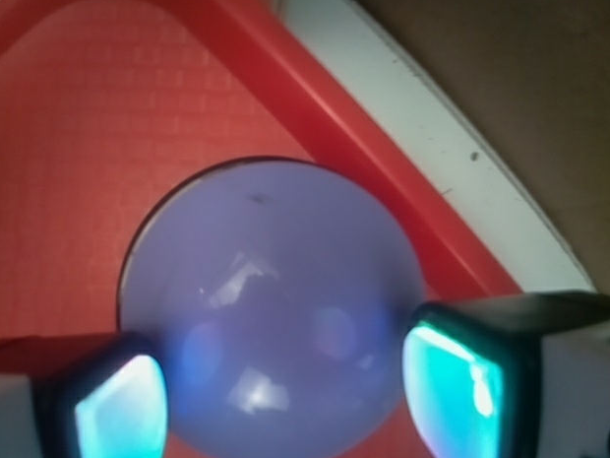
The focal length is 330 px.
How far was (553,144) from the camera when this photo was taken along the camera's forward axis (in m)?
0.11

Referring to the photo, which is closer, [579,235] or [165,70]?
[165,70]

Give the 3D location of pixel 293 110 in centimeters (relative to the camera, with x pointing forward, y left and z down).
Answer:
(10.3, 0.3, -3.7)

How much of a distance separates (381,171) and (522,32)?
0.06 meters

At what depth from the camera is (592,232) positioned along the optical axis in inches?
4.75

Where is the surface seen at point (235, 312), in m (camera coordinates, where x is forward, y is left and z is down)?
(0.065, 0.014, 0.017)

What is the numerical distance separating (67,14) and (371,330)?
0.448ft

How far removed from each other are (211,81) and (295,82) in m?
0.03

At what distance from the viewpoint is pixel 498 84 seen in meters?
0.11

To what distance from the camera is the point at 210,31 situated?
0.10m

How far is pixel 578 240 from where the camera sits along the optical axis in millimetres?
129

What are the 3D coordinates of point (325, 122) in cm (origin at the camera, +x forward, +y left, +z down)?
(9.9, -0.6, -3.2)

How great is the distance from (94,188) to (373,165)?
8.6 centimetres

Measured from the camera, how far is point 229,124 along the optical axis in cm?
10.6

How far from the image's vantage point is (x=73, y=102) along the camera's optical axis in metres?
0.10

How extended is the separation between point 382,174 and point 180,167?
2.48 inches

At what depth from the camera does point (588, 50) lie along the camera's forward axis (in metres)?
0.08

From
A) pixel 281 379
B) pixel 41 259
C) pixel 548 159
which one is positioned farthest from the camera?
pixel 548 159

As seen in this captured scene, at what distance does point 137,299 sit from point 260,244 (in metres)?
0.03

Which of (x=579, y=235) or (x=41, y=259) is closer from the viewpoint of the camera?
(x=41, y=259)

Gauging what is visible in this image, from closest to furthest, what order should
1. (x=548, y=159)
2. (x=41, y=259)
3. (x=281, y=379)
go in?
(x=281, y=379)
(x=41, y=259)
(x=548, y=159)

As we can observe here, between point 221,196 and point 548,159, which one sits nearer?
point 221,196

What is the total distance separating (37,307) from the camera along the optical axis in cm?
8.9
